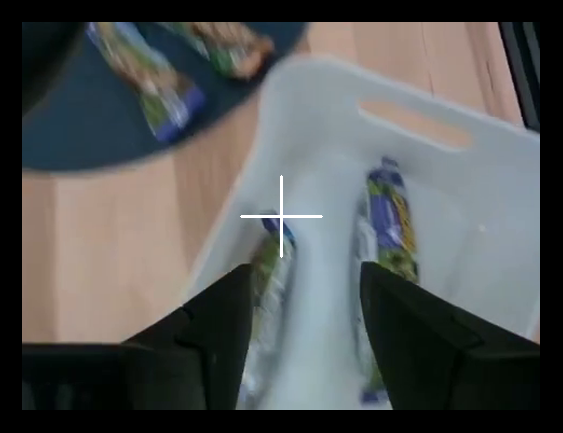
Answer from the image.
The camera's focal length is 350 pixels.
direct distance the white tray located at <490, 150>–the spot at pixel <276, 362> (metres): 0.163
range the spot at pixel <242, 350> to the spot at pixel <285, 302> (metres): 0.127
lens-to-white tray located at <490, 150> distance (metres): 0.175
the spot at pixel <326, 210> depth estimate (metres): 0.225
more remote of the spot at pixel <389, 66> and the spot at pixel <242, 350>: spot at pixel <389, 66>
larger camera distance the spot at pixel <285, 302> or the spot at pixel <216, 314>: spot at pixel <285, 302>
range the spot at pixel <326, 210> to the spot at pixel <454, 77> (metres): 0.132
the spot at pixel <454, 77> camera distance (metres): 0.244
